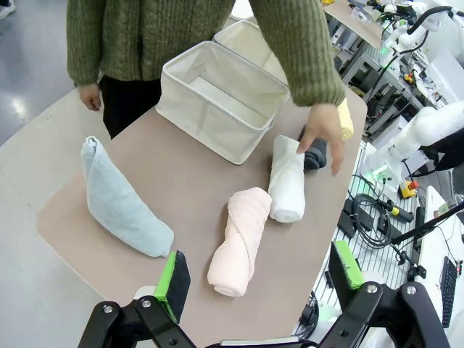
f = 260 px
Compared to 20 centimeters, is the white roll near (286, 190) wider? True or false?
false
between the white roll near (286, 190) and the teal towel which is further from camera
white roll
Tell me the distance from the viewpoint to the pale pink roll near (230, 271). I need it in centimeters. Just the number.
45.7
